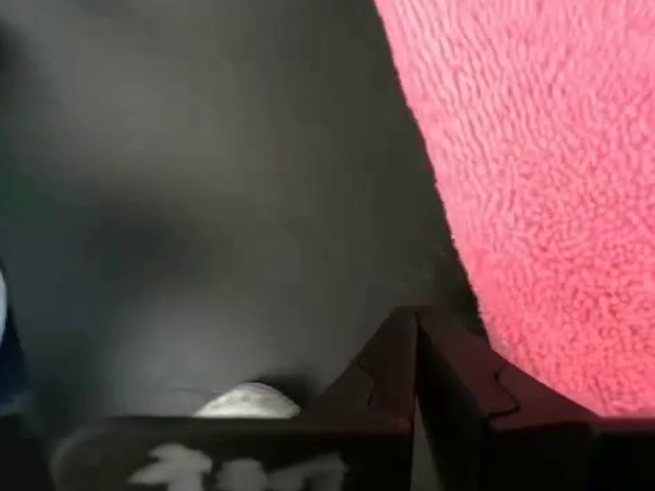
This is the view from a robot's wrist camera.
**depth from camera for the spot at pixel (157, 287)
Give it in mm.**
Approximately 198 mm.

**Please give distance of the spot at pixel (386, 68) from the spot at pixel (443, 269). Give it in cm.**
Approximately 5.9 cm.

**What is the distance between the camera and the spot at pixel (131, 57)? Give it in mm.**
Approximately 194 mm.

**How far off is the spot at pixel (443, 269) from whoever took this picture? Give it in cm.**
Approximately 12.4 cm.

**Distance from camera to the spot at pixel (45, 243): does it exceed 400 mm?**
No.

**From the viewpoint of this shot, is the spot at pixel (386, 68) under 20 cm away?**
Yes.

